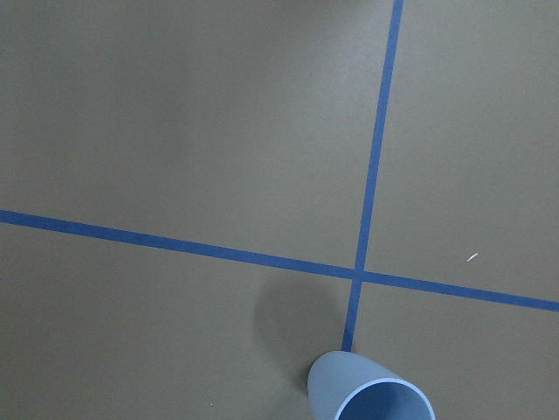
### how far away is the spot at column 160, row 311 from the camera in this shot
Approximately 35.2 centimeters

### The spot at column 429, row 134 is how far from the camera?
Approximately 41.0 centimeters

### how far away is the spot at column 52, row 18 from the camera in this shot
Approximately 34.1 centimeters

